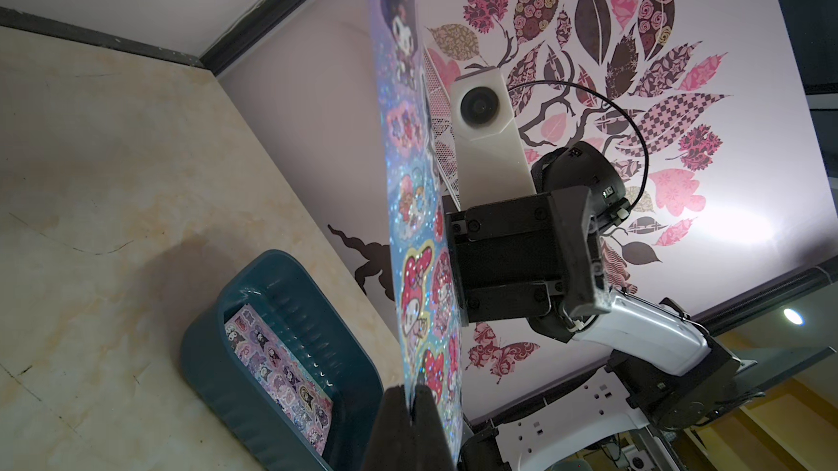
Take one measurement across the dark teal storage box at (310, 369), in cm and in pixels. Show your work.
Real size ≈ 17.2 cm
Edges: (236, 436), (351, 333)
Size in pixels = √((351 - 236)² + (436 - 333)²) = 154 px
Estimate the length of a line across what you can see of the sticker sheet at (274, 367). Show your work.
Real size ≈ 17.3 cm
Edges: (232, 317), (328, 430)
Size in pixels = √((328 - 232)² + (430 - 317)²) = 148 px
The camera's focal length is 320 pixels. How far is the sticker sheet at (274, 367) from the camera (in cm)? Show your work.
Distance from the camera = focal length · real size / size in pixels = 320 · 17.3 / 148 = 37.4 cm
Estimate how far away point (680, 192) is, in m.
0.70
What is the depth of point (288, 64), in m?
0.66
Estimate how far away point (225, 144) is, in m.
0.52
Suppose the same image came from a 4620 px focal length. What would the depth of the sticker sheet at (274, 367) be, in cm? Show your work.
Distance from the camera = focal length · real size / size in pixels = 4620 · 17.3 / 148 = 540.0 cm
